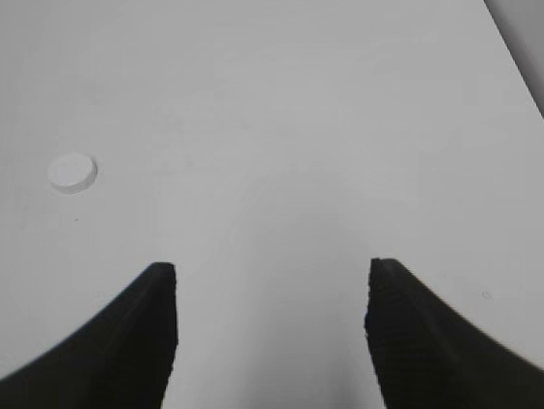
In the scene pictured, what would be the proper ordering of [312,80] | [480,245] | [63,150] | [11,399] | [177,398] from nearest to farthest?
[11,399], [177,398], [480,245], [63,150], [312,80]

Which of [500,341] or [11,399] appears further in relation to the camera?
[500,341]

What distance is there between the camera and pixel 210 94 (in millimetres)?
491

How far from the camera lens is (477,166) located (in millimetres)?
442

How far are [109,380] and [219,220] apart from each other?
33.0cm

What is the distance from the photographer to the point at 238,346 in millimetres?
347

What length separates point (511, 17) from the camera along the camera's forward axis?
1.869ft

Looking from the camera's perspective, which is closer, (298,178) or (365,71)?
(298,178)

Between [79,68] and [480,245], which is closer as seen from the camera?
[480,245]

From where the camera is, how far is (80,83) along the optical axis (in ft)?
1.632

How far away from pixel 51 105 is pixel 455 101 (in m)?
0.408

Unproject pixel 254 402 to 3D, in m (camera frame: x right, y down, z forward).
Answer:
(-0.012, 0.134, 0.326)

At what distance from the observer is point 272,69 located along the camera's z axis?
51.4 cm

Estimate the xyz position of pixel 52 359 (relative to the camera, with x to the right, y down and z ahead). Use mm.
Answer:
(-35, 25, 78)

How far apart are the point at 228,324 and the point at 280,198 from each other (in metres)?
0.121

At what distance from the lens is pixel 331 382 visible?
13.15 inches

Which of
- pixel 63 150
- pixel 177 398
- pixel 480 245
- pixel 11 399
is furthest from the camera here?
pixel 63 150

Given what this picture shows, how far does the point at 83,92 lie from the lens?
48.9 centimetres

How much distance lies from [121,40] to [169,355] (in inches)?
19.61

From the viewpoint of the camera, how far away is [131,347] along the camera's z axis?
0.290ft

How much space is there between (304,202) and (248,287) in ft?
0.302

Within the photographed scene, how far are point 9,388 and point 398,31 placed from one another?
566 mm

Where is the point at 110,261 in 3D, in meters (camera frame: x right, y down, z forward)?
(-0.129, 0.045, 0.383)
